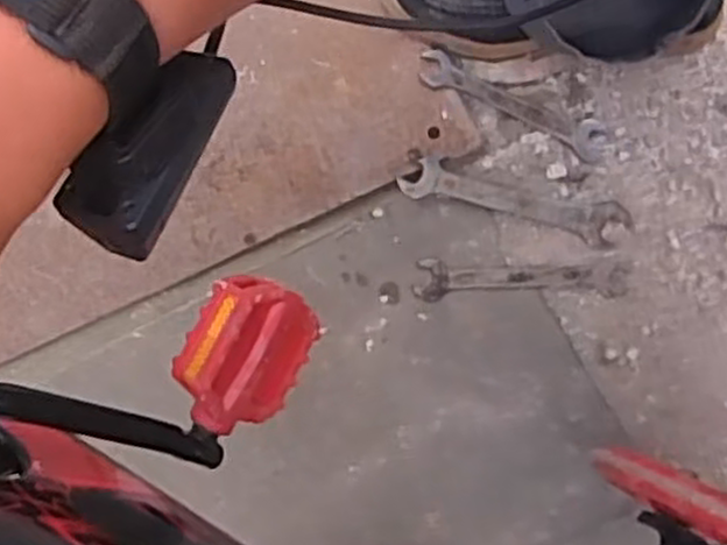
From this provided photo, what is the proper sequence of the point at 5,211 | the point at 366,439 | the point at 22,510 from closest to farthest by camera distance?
the point at 5,211 < the point at 22,510 < the point at 366,439

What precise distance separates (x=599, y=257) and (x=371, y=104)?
0.207 metres

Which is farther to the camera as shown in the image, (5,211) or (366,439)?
(366,439)

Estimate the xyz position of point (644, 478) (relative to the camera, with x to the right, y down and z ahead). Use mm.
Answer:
(162, 116, 560)

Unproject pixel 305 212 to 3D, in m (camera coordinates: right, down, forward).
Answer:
(-0.045, -0.047, 0.658)

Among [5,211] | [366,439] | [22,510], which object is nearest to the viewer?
[5,211]

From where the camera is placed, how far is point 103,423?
1.351 ft

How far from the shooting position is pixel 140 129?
251mm

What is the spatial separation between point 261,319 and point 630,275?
0.359m

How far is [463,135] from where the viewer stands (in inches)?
26.55

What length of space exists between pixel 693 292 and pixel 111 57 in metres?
0.577

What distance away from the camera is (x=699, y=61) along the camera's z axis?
0.722 meters

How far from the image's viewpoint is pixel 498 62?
0.693m

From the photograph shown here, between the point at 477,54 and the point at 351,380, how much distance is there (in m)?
0.271

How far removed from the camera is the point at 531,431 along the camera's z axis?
665mm

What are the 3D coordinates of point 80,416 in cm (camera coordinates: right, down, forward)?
(-13.1, 6.5, 40.6)

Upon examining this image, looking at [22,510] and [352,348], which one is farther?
[352,348]

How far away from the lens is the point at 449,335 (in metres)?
0.670

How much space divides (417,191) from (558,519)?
24.7cm

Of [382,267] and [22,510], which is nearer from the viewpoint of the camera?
[22,510]

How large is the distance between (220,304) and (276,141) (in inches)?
10.30

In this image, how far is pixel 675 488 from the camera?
1.804ft

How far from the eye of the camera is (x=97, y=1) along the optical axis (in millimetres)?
208
